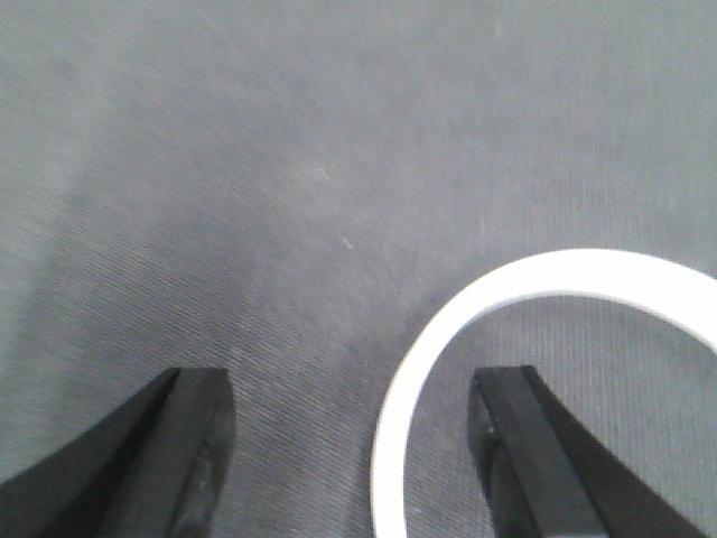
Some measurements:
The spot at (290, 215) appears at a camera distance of 23 centimeters.
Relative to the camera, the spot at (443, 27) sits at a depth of 29 centimeters.
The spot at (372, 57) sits 27 centimeters from the camera.
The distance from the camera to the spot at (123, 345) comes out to 21 centimeters.
